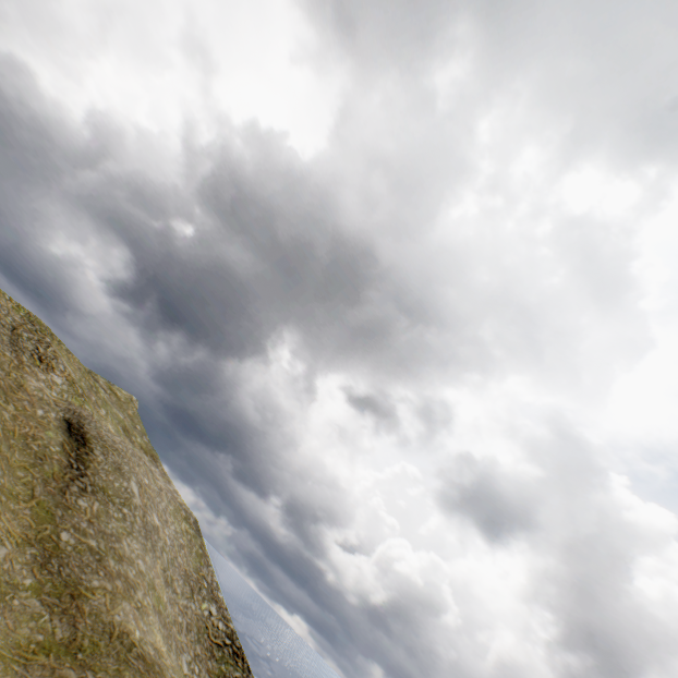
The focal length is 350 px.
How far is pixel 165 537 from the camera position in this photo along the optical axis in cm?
3562

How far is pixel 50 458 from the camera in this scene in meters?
25.7

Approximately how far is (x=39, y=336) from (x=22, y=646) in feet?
109

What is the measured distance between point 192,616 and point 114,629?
761 inches

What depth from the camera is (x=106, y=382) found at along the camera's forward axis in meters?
60.3

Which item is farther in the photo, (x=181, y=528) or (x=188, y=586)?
(x=181, y=528)

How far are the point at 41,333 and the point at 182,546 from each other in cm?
2897

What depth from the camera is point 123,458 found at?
33.7 metres

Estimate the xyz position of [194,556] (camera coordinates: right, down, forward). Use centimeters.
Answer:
(-1736, 2608, 4180)

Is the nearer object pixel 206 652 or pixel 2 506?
pixel 2 506

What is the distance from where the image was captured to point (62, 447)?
91.8 feet

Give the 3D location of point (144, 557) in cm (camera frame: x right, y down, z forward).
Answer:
(-1573, 1766, 2818)

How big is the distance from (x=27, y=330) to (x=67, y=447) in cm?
1684

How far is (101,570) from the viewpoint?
21.5 meters

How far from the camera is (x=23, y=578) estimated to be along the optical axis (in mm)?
17339

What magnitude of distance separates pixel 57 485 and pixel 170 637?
595 inches

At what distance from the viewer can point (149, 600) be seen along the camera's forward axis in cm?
2443

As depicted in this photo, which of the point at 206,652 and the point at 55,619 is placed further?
the point at 206,652

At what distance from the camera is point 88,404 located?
3868cm

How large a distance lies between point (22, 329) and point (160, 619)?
30865mm

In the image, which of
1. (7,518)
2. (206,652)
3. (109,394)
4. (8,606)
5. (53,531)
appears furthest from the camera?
(109,394)

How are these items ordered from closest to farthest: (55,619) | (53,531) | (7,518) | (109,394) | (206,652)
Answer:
(55,619), (7,518), (53,531), (206,652), (109,394)

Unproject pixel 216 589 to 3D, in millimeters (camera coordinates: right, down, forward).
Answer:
(-14558, 29614, 41249)
